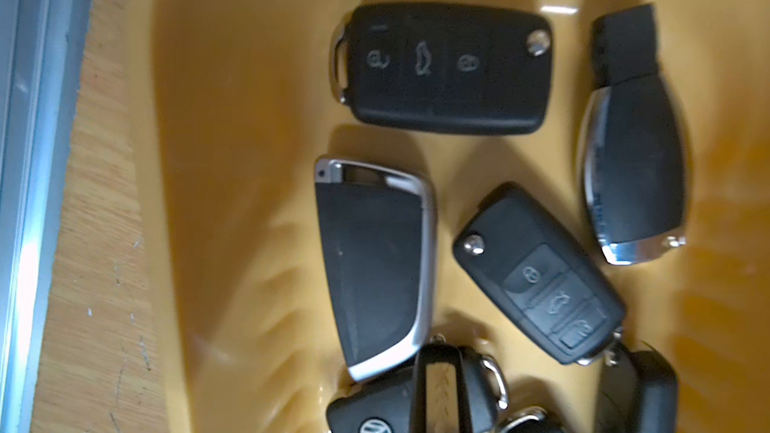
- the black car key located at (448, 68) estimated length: 0.070 meters
